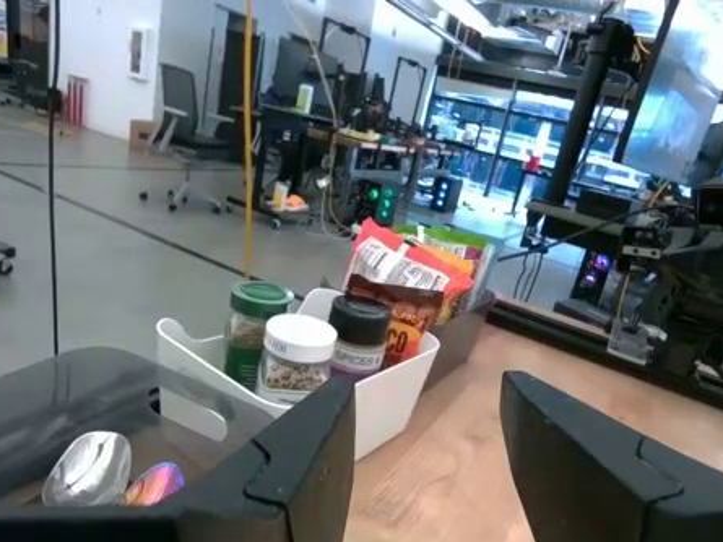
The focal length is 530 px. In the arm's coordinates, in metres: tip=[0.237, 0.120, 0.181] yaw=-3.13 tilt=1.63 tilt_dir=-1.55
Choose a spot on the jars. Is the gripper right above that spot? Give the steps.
Jars: pixel (294, 348)
Spot straight below the gripper: below the image
Error right in the image ≈ -0.044 m
Error up in the image ≈ 0.190 m
Image right, in the arm's axes = (cos(yaw), sin(yaw)) = (cos(-3.13), sin(-3.13)) = (-1.000, -0.012)
Image up, in the arm's axes = (-sin(yaw), cos(yaw)) = (0.012, -1.000)
Move = error right · image right + error up · image up = -0.044 · (-1.000, -0.012) + 0.190 · (0.012, -1.000) = (0.046, -0.189) m
New position = tip + move = (0.237, 0.120) + (0.046, -0.189) = (0.283, -0.069) m
Distance to move = √(0.046² + (-0.189)²) = 0.195 m
Lined up (within 0.02 m)? 0.195 ≥ 0.02, so no
